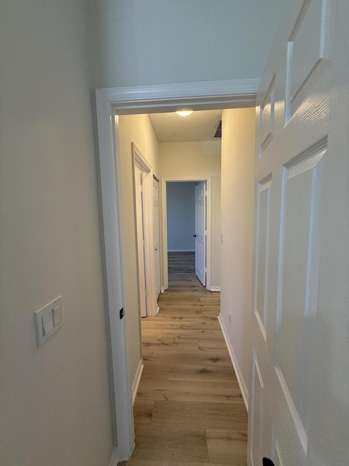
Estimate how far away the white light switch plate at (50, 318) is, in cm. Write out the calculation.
Opposite edges: (60, 295), (38, 347)
Physical span ≈ 18.9 cm
Span in the image = sqrt((60 - 38)^2 + (347 - 295)^2) = 56 px
Focal length ≈ 200 px
Depth = focal length * physical span / span in the image = 200 * 18.9 / 56 = 67.5 cm
